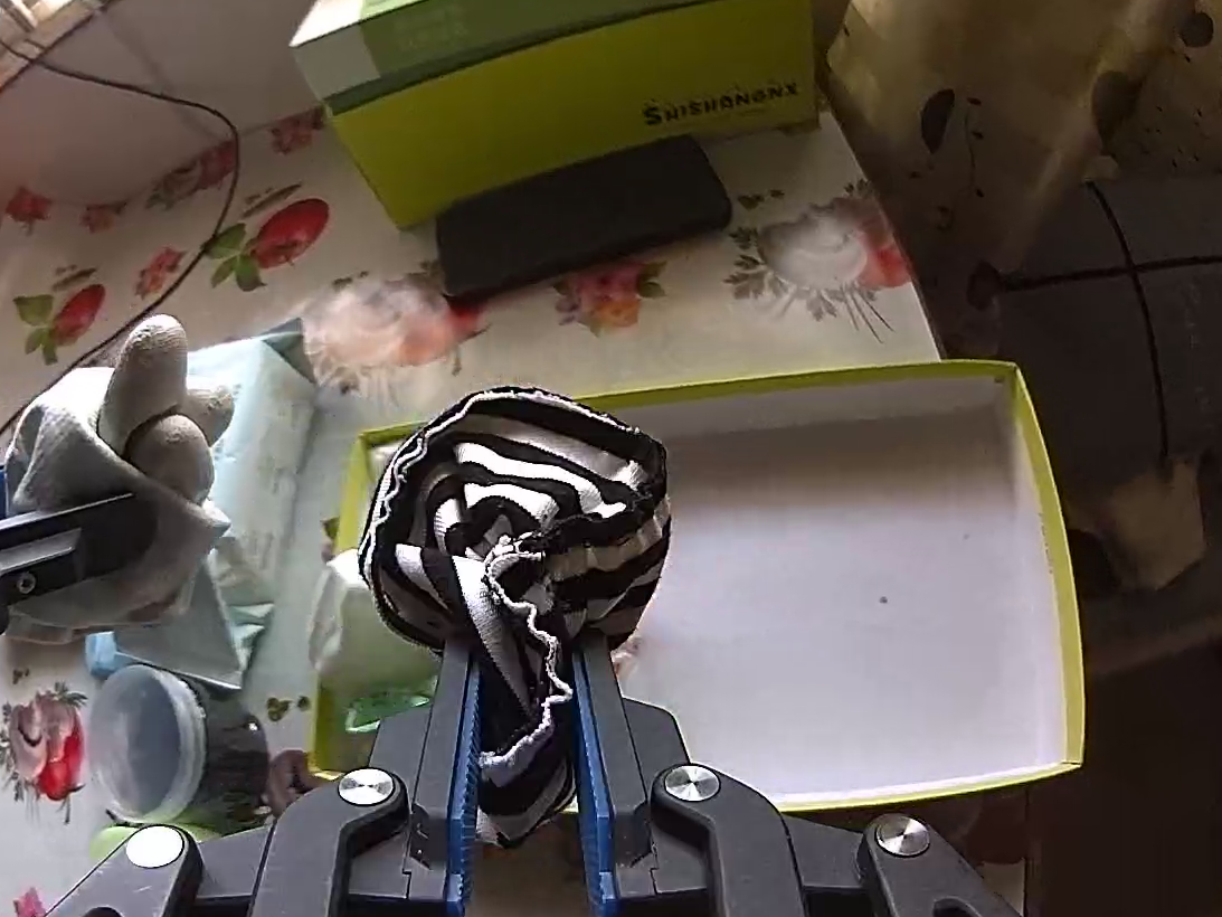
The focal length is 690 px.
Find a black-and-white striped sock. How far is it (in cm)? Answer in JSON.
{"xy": [519, 529], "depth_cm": 12.0}
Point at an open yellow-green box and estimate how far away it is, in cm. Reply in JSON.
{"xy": [1064, 607], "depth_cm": 17.8}
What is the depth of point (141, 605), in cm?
15.7
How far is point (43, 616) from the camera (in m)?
0.141
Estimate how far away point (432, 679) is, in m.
0.244
